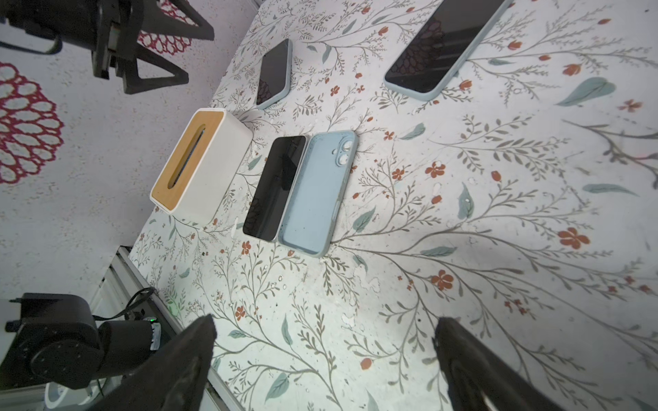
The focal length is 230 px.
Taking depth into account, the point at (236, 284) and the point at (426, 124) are 29.9 centimeters apart.
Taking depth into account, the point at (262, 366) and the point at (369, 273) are 15.0 centimeters apart.
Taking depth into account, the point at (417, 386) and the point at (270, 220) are 22.3 centimeters apart.
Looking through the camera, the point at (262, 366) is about 24.6 centimeters away.
